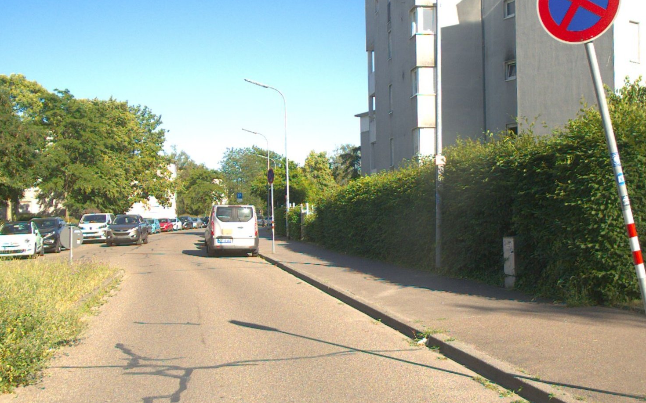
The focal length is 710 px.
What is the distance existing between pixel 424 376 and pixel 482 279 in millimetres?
7631

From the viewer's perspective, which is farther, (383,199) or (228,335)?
(383,199)

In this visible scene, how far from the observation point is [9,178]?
38468 millimetres

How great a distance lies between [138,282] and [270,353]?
9.60 meters

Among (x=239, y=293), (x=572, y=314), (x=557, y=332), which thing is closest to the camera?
(x=557, y=332)

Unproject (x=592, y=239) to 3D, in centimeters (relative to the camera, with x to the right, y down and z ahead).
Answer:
(385, 51, 1002)

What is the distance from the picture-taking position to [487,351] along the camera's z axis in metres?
7.38

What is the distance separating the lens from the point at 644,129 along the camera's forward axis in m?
10.2

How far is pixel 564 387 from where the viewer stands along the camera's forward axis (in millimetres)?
5720

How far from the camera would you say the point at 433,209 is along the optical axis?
54.4 feet

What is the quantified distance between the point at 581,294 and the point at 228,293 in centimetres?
692

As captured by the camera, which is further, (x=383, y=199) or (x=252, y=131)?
(x=252, y=131)

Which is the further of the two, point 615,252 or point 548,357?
point 615,252

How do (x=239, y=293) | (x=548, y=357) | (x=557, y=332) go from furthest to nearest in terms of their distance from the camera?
1. (x=239, y=293)
2. (x=557, y=332)
3. (x=548, y=357)

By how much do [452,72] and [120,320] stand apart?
25539 millimetres

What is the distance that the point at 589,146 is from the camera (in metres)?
10.4

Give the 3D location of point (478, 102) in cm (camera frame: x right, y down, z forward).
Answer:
(737, -445, 3345)

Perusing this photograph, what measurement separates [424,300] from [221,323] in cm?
331

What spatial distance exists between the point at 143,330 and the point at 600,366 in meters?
6.01

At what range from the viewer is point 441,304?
10.9 m

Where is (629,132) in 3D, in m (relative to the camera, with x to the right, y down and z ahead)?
(4.41, -0.95, 10.11)

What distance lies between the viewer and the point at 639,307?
9.37 meters

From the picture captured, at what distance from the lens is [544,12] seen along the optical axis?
17.0 ft
